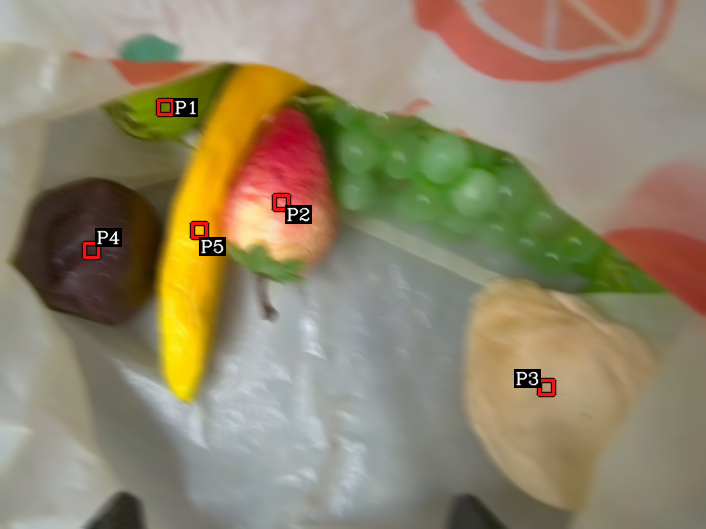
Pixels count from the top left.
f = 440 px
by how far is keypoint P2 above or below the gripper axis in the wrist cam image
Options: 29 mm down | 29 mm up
29 mm up
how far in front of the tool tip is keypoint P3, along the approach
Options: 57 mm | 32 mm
57 mm
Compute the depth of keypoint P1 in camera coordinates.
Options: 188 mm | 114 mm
188 mm
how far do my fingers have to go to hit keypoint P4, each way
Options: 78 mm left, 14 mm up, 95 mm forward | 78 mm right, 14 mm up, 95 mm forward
78 mm left, 14 mm up, 95 mm forward
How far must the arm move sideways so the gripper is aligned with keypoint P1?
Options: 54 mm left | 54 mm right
54 mm left
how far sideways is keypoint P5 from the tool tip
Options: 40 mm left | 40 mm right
40 mm left
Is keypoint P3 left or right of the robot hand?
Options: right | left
right
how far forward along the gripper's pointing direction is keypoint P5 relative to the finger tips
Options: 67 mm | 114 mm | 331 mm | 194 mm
114 mm
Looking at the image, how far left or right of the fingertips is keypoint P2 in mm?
5 mm left
